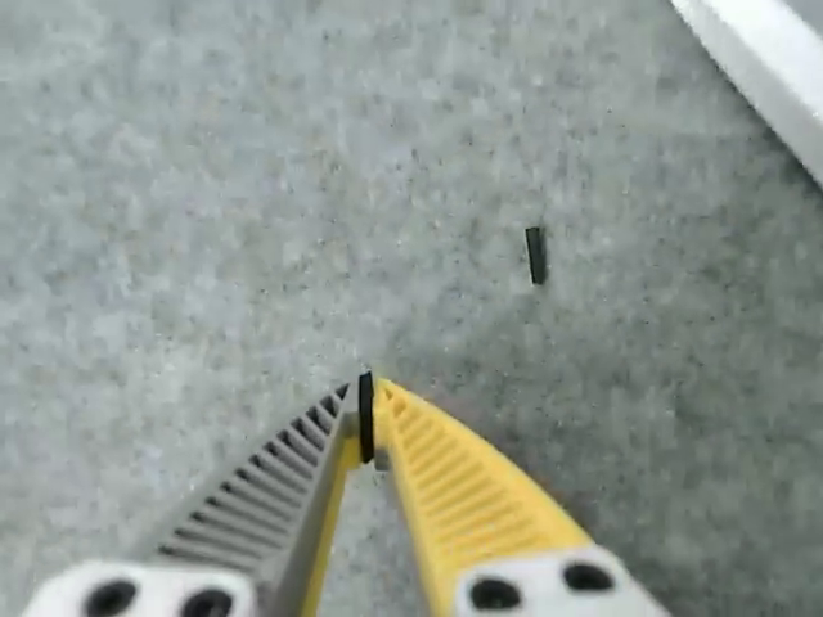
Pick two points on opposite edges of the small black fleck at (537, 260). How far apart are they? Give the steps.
True span ≈ 1.3 cm
Endpoints: (534, 226), (539, 284)
Span in the image = √((539 - 534)² + (284 - 226)²) = 58 px
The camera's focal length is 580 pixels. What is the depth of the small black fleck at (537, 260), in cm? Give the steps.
Distance from the camera = focal length × true span / span in the image = 580 × 1.3 / 58 = 13.0 cm
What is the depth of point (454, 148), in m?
0.137
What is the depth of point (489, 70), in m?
0.137
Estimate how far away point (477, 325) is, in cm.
13.2
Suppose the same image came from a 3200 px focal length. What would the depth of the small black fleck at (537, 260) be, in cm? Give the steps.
Distance from the camera = focal length × true span / span in the image = 3200 × 1.3 / 58 = 71.7 cm
